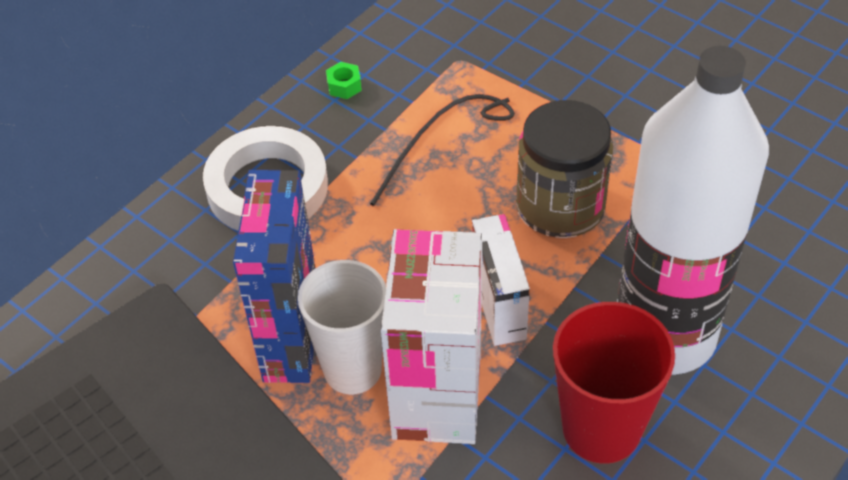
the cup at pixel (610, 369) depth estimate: 988 mm
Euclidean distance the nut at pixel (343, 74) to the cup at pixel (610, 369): 444 mm
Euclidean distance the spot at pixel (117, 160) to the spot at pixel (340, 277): 1408 mm
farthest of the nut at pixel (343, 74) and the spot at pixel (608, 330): the nut at pixel (343, 74)
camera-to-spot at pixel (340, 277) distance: 988 mm
